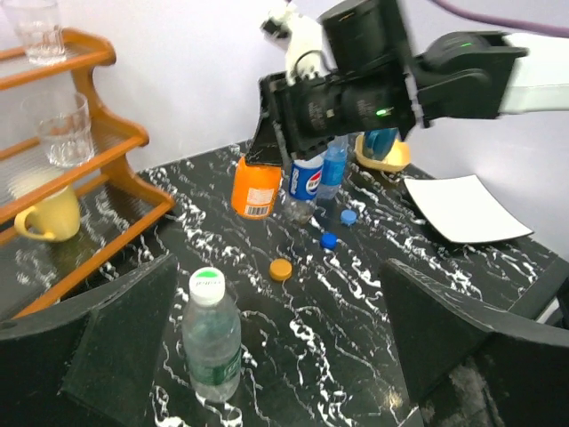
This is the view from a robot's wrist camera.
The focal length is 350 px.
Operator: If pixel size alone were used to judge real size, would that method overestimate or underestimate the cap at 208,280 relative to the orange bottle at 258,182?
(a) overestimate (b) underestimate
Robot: (a)
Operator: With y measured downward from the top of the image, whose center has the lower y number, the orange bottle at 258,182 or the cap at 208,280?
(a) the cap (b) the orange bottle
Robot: (b)
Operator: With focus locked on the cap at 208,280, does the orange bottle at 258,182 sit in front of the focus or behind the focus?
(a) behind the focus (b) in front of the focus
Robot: (a)
